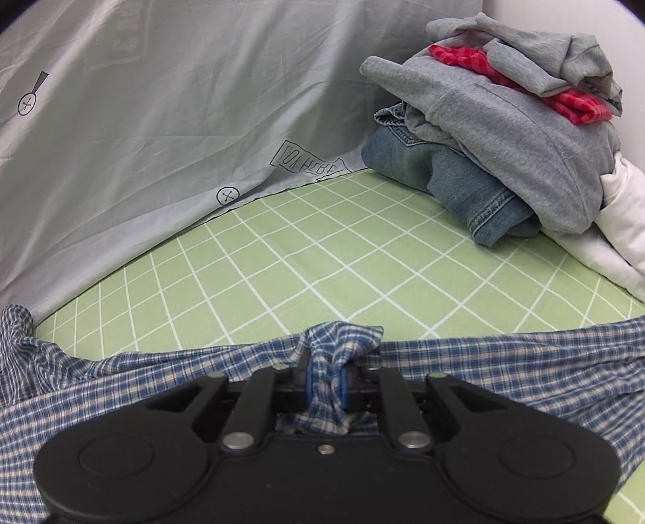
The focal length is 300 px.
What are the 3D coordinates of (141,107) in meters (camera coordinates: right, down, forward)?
(-0.211, -0.193, 0.247)

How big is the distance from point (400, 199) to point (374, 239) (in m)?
0.086

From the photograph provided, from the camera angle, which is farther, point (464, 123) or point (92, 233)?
point (92, 233)

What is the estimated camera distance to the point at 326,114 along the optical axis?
348mm

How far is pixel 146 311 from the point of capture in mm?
240

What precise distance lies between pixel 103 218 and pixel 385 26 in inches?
17.16

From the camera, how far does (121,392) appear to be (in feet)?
0.498

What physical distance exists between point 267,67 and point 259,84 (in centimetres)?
2.5

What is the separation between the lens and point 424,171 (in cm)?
28.9

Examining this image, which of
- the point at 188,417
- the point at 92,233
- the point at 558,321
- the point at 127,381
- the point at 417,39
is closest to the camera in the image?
the point at 188,417

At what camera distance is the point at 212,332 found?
0.217 metres

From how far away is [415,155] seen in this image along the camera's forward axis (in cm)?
28.3

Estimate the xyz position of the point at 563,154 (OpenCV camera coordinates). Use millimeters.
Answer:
(192, -104, 176)

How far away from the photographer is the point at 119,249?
296mm

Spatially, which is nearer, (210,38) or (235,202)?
(210,38)

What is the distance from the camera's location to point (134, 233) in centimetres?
30.5

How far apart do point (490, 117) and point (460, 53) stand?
0.110m

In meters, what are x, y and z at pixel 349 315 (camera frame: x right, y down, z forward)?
(0.014, 0.026, 0.218)

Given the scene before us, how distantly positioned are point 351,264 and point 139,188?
0.267 metres

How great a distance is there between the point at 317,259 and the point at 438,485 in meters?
0.235

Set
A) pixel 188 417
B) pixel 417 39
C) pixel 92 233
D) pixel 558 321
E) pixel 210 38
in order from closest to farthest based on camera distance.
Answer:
pixel 188 417 → pixel 558 321 → pixel 210 38 → pixel 92 233 → pixel 417 39

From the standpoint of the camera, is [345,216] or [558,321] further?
[345,216]

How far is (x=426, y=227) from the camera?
29.1cm
